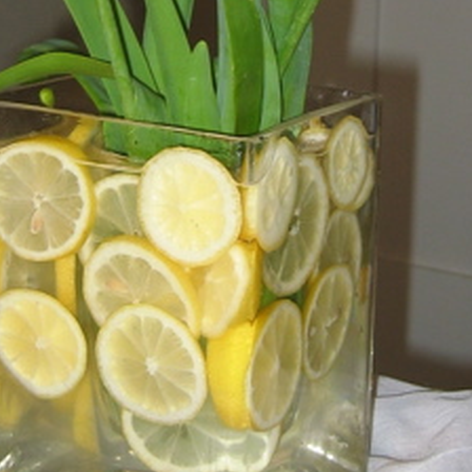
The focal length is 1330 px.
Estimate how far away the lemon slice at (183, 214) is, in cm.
58.8
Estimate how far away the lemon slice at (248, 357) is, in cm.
59.9
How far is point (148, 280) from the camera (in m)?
0.604
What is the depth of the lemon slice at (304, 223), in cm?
63.6
